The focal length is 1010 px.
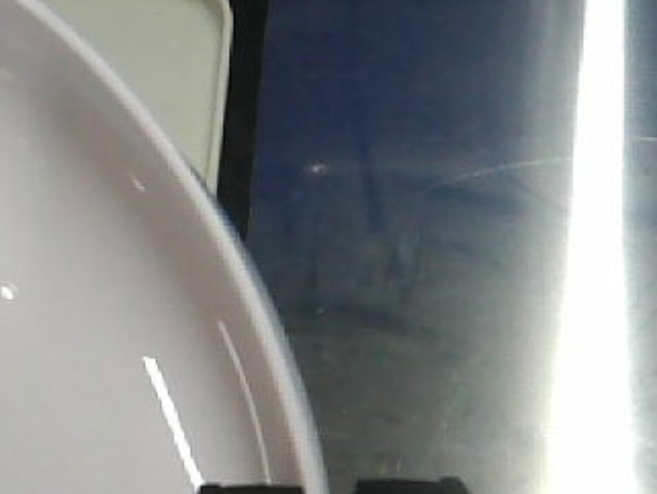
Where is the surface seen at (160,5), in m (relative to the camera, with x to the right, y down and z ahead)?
(-0.066, -0.095, 0.402)

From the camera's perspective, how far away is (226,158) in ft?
1.197

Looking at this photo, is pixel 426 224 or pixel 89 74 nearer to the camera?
pixel 89 74

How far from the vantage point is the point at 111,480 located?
0.165m

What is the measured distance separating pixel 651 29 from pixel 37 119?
281mm

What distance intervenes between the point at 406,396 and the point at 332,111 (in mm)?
116

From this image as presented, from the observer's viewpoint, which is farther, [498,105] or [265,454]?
[498,105]

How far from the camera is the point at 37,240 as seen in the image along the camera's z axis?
0.173m

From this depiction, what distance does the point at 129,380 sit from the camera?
0.166 m

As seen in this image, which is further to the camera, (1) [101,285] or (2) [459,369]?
(2) [459,369]

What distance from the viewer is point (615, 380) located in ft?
1.034

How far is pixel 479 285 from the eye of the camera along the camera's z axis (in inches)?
13.16

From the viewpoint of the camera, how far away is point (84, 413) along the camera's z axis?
16.8 centimetres

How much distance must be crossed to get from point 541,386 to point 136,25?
208mm

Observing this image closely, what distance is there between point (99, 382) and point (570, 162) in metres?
0.232

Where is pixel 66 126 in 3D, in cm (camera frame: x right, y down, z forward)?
(-4.3, -2.0, 16.8)

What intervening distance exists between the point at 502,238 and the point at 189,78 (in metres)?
0.133

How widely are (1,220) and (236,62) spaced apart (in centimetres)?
22.5

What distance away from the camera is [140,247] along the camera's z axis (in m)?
0.166

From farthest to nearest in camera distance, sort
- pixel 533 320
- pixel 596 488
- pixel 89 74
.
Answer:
pixel 533 320
pixel 596 488
pixel 89 74

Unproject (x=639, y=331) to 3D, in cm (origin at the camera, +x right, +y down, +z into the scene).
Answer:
(9.9, 2.7, 32.3)

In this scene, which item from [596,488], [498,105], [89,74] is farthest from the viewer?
[498,105]

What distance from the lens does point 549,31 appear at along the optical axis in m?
0.388
